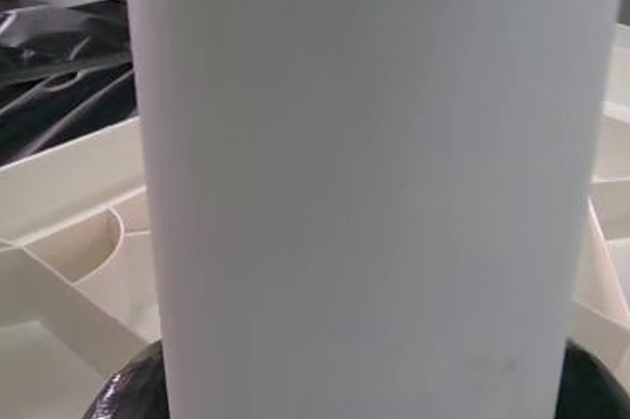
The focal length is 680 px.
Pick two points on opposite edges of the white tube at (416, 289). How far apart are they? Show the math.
Physical size ≈ 3.6 cm
Endpoints: (160, 289), (570, 289)
Size in the image = 570 − 160 = 410 px
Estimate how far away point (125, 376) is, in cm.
7.5
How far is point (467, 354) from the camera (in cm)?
5.5
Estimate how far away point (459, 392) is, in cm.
5.5
